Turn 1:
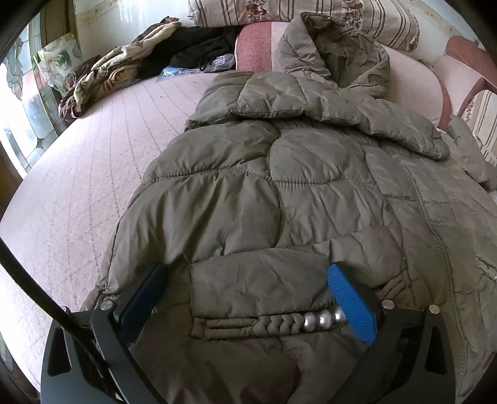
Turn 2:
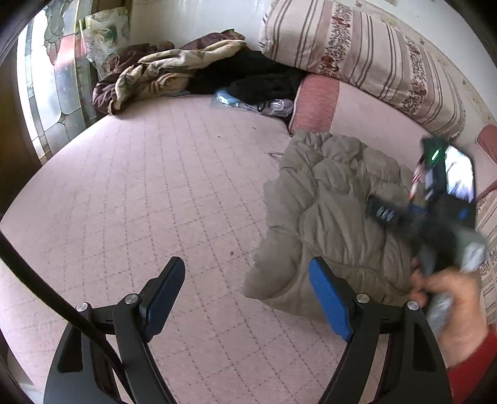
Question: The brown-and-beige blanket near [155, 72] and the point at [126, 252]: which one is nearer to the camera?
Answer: the point at [126, 252]

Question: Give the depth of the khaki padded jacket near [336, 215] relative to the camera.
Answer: 17.8 centimetres

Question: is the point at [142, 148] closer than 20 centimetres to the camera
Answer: no

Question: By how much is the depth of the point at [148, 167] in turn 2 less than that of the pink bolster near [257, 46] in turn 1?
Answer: 8.8 centimetres

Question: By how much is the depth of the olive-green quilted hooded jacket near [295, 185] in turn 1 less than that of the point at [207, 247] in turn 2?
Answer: 10.2 centimetres

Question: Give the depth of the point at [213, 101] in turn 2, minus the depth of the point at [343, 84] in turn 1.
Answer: 16.9 centimetres

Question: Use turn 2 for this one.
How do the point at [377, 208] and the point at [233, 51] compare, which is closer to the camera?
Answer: the point at [377, 208]

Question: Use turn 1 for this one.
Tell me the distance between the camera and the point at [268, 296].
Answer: 8.9 centimetres

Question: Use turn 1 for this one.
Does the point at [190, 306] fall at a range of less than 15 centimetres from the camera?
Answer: yes

